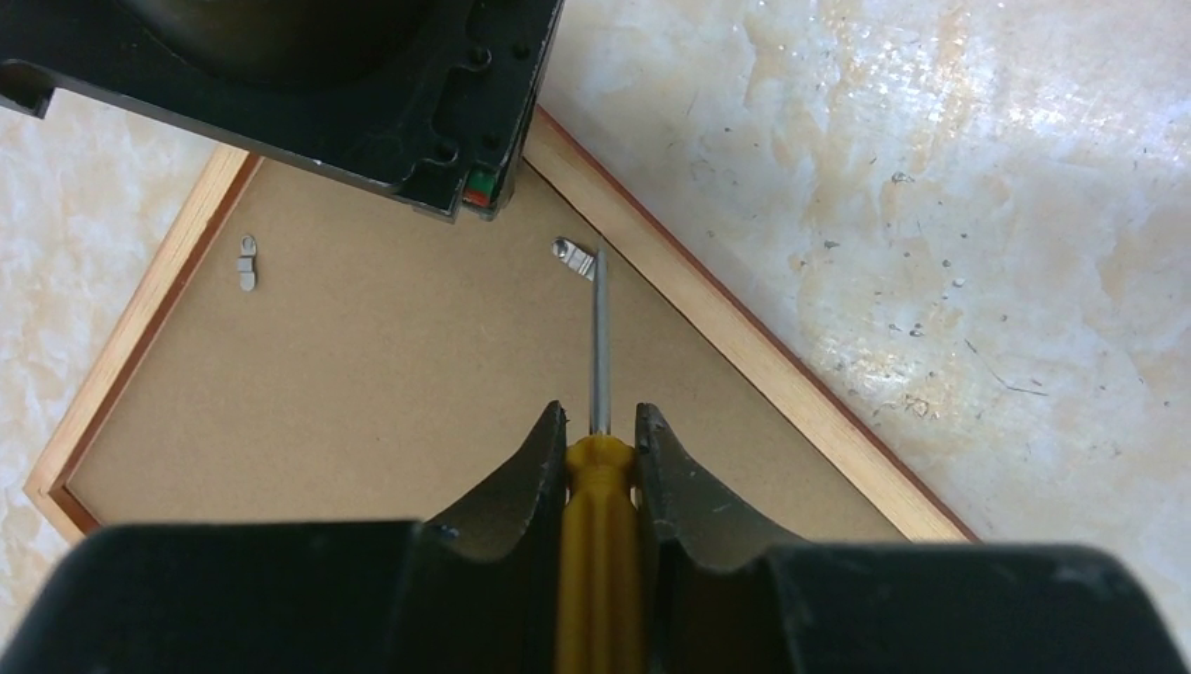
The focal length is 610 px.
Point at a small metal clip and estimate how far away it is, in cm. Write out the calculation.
Position in the image: (246, 263)
Opposite edges: (247, 235), (247, 291)
Apparent size = 291 - 235 = 56 px
Real size ≈ 2.4 cm
Distance = focal length * real size / apparent size = 610 * 2.4 / 56 = 26.1 cm
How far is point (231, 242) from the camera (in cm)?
26.2
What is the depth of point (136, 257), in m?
0.291
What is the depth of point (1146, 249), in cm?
18.3
